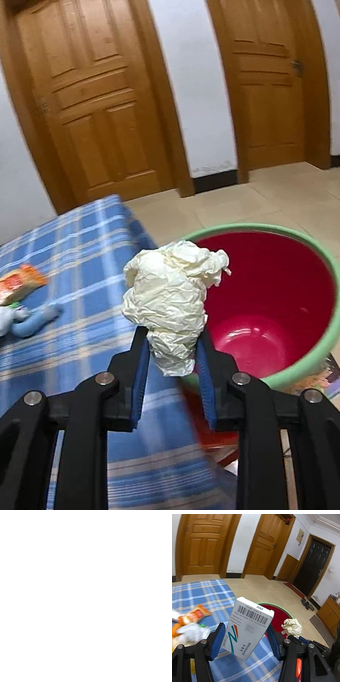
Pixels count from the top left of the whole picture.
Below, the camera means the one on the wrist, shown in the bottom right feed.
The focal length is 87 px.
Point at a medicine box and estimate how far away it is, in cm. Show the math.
Location: (247, 628)
Opposite edges: (228, 621), (262, 637)
Apparent span = √((262 - 228)² + (637 - 621)²) = 38 px
Physical span ≈ 4.8 cm
Distance = focal length · physical span / apparent span = 87 · 4.8 / 38 = 11.0 cm
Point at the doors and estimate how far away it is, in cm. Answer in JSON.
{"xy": [203, 541], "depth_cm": 112.7}
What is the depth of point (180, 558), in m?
1.032
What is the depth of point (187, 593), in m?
0.298
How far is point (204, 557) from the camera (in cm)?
134.5
